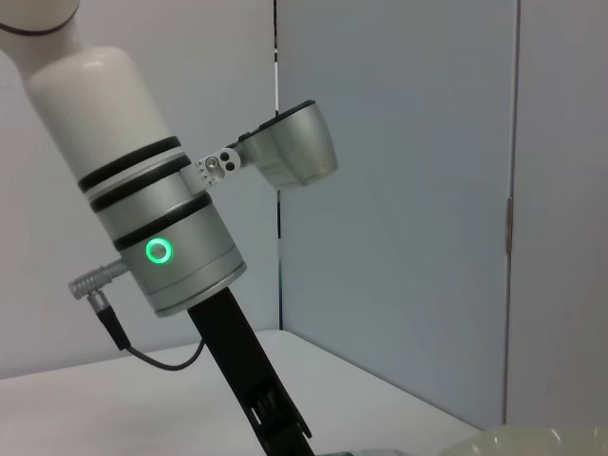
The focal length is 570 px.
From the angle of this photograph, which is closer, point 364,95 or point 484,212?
point 484,212

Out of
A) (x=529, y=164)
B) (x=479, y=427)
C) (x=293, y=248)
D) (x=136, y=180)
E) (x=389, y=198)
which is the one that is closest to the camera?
(x=136, y=180)

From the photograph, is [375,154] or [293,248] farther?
[293,248]

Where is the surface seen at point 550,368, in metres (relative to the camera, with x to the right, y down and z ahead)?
(0.188, 0.109, 0.454)

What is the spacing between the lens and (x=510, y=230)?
1.556 feet

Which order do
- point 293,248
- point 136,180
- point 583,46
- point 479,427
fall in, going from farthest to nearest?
1. point 293,248
2. point 479,427
3. point 583,46
4. point 136,180

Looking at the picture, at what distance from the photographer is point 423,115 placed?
1.800 feet

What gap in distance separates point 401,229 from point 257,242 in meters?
0.27

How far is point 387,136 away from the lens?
0.60 metres

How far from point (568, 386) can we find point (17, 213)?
1.922 ft

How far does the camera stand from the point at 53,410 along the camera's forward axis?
56.5cm

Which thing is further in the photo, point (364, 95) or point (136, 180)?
point (364, 95)

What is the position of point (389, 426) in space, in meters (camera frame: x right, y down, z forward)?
(0.072, 0.180, 0.530)

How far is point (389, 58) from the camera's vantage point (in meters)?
0.58

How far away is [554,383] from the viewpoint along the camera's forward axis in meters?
0.45

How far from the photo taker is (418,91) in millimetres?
551

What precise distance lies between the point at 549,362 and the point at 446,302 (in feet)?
0.37

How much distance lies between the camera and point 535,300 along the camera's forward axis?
46.1cm

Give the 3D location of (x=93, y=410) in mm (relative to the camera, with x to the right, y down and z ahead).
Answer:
(-211, 177, 565)

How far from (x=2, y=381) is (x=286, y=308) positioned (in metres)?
0.36

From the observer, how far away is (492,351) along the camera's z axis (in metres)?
0.50

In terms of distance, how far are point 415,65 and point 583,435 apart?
34.6 centimetres

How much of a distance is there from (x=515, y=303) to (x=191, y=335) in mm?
450
